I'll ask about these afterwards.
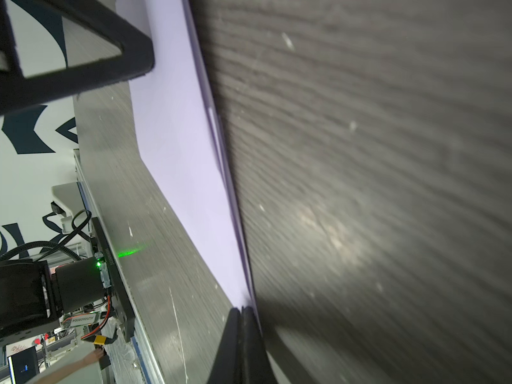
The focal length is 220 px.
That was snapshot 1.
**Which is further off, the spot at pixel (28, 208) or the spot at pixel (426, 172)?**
the spot at pixel (28, 208)

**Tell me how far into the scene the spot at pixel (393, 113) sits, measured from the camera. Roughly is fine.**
48 mm

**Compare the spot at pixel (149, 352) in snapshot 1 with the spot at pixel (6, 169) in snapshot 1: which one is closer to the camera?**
the spot at pixel (149, 352) in snapshot 1

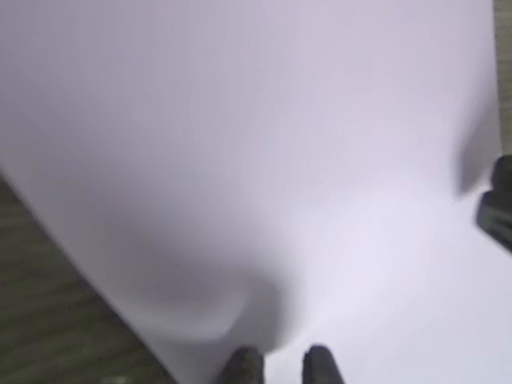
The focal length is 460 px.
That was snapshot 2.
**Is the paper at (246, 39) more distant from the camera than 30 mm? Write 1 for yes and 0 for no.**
1

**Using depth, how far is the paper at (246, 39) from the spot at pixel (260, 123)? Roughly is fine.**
14 mm

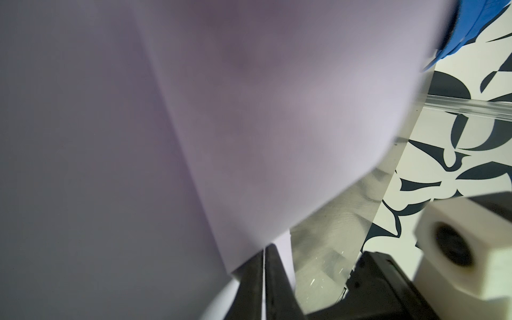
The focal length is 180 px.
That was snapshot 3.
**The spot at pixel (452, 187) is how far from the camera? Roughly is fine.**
578 mm

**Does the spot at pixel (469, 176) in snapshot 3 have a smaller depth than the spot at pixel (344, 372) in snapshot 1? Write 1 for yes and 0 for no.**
0

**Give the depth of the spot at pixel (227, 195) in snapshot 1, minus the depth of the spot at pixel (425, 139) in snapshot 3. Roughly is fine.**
-557 mm

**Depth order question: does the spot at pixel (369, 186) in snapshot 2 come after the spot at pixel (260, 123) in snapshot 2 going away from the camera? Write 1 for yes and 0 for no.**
1

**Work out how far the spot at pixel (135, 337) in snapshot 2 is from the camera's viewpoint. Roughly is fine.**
83 mm

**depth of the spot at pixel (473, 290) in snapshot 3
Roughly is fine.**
79 mm

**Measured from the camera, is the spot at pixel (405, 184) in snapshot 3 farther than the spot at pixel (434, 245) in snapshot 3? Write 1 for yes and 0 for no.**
1

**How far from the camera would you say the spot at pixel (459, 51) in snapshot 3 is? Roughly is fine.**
461 mm

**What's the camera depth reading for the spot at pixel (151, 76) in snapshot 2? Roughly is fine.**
63 mm

